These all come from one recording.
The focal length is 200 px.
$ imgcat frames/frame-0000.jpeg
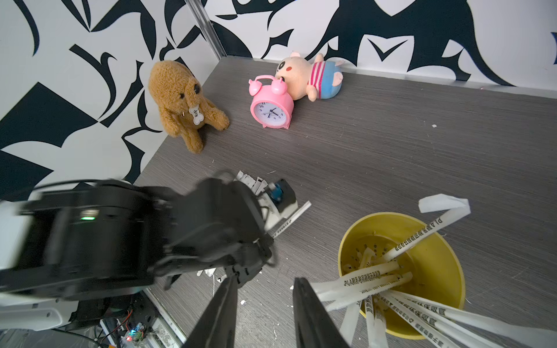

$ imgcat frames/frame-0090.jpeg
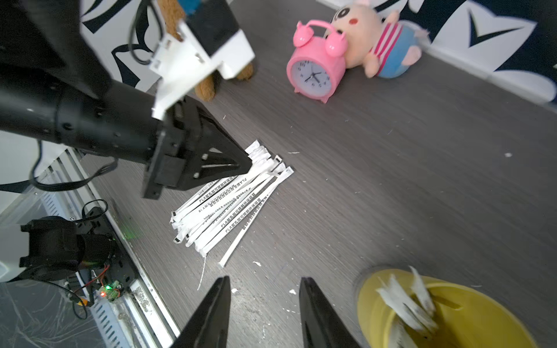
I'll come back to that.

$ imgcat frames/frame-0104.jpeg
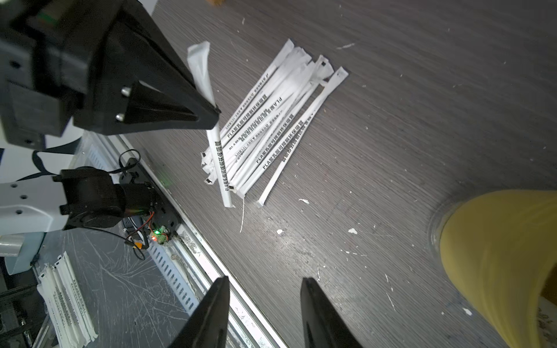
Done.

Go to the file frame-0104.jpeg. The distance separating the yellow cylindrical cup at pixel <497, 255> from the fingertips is 6.3 inches.
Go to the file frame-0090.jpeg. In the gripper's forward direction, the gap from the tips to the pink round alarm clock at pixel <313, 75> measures 13.7 inches.
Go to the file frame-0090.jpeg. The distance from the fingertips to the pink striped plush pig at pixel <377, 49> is 16.2 inches.
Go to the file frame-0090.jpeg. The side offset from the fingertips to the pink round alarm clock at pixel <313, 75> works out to 3.3 inches to the right.
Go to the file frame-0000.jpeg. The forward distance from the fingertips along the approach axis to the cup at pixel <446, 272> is 3.3 inches.
